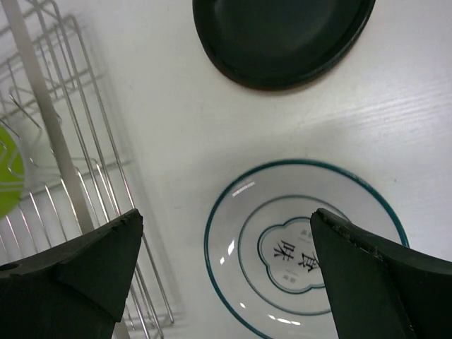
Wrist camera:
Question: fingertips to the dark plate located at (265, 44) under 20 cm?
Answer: Yes.

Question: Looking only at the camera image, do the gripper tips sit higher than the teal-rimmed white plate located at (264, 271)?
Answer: Yes.

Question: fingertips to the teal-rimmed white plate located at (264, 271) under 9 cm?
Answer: No.

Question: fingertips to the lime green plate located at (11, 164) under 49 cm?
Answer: Yes.

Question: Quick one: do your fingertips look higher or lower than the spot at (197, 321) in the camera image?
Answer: Higher.

